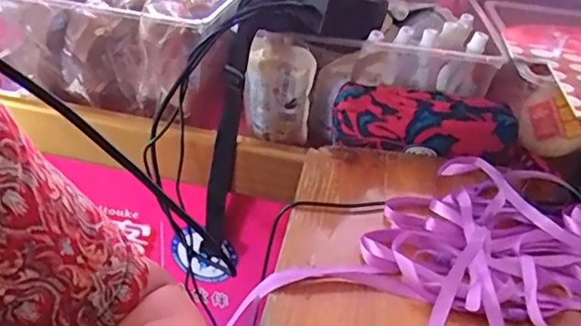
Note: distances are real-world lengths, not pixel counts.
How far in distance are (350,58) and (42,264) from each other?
44.6 centimetres

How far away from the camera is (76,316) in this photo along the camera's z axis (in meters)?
0.274

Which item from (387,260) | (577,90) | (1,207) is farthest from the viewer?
(577,90)

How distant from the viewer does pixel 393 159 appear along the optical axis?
0.586 m

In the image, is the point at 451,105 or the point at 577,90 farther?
the point at 451,105

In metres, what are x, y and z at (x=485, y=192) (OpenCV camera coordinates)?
(0.189, 0.029, 0.551)

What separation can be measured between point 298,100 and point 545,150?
280mm

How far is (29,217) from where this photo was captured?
24.6cm

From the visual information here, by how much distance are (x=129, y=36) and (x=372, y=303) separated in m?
0.441

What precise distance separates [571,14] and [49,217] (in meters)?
0.851

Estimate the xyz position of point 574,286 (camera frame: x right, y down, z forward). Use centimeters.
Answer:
(21.5, 9.4, 43.0)

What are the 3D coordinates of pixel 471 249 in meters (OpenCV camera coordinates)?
(0.141, 0.067, 0.444)

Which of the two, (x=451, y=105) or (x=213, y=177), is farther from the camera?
(x=213, y=177)

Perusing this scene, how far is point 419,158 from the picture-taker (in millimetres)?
587

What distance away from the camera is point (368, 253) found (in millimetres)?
437

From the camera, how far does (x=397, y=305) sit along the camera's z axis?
1.331 ft

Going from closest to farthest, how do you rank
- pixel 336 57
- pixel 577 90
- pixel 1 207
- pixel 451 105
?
1. pixel 1 207
2. pixel 577 90
3. pixel 451 105
4. pixel 336 57

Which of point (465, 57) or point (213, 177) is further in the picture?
point (213, 177)

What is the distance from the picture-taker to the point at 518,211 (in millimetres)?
493

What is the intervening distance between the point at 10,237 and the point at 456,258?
0.319 m

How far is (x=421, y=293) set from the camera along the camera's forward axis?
40.6 cm

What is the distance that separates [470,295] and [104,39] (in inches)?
20.14

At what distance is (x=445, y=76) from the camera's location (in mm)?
616
